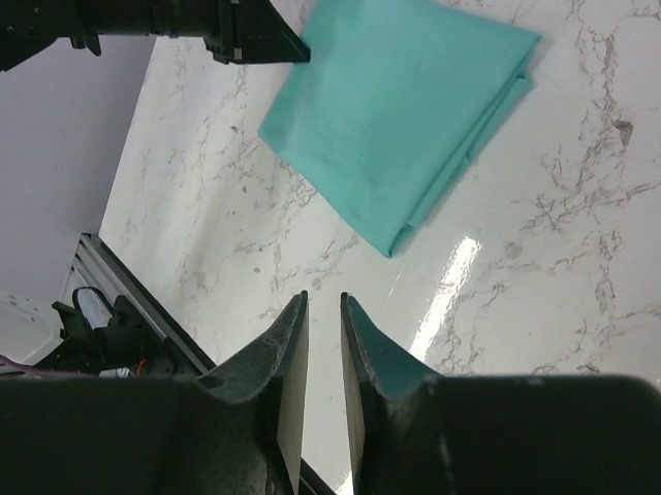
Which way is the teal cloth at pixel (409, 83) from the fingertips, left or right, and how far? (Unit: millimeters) 76 mm right
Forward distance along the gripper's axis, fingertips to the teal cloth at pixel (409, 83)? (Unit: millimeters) roughly 265 mm
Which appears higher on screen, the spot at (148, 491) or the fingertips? the fingertips
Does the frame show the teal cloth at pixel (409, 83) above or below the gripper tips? above
